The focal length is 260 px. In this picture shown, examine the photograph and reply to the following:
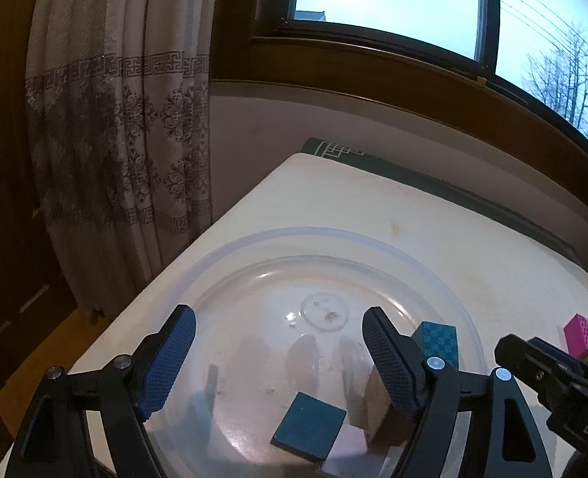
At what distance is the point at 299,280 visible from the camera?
0.22m

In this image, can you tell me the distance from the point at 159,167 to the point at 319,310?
0.52m

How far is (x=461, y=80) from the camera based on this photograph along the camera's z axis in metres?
0.35

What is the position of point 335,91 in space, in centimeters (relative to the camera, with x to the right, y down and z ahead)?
(8.7, -29.6, 46.3)

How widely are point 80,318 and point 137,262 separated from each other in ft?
1.78

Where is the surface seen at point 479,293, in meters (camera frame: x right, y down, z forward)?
(0.207, 0.060, 0.232)

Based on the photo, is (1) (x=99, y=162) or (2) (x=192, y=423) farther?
(1) (x=99, y=162)

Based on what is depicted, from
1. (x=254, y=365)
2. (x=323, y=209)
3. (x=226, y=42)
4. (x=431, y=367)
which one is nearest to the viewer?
(x=431, y=367)

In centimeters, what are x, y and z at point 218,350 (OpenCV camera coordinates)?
(-5.0, 7.5, 15.9)

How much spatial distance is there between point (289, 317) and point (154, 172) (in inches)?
20.84

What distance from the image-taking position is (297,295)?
0.678ft

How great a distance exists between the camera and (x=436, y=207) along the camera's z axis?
0.37 meters

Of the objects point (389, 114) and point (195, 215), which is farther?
point (195, 215)

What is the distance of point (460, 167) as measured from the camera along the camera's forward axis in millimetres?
453

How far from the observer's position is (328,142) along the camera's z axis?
1.610 ft

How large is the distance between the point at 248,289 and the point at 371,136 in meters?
0.43

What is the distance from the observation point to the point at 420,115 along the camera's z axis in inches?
16.94

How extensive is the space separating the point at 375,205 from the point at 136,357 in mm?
330

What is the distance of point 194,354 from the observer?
0.498ft

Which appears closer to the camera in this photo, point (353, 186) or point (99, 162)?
point (353, 186)

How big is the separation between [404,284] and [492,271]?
15.5 cm

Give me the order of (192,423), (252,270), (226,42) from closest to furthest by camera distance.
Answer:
1. (192,423)
2. (252,270)
3. (226,42)

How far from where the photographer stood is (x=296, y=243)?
25.2cm
